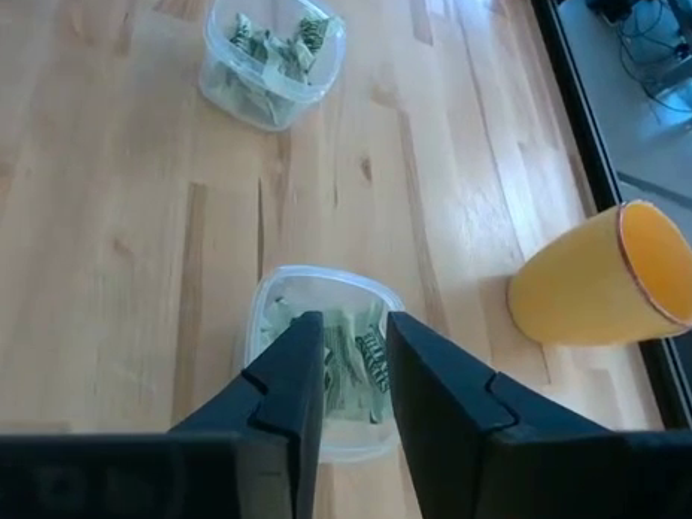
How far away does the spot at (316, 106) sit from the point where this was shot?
35.9 cm.
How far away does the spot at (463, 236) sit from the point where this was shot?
38.5 cm.
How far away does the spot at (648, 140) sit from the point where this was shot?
276.5 cm.
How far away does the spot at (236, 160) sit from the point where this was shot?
30.5 cm.
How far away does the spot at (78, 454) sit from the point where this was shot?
3.3 cm.
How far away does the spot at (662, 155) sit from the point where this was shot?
279.1 cm.
